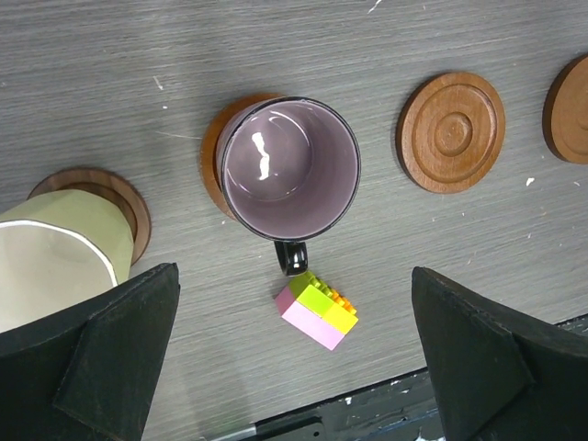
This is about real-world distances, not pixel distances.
line length point [288, 367] to point [36, 352] = 35.4 cm
point [36, 352] observed depth = 7.0 cm
closest to lens, point [222, 163] or point [118, 188] = point [222, 163]
point [297, 106] camera depth = 25.4 cm
distance point [297, 106] to point [410, 175] = 15.3 cm
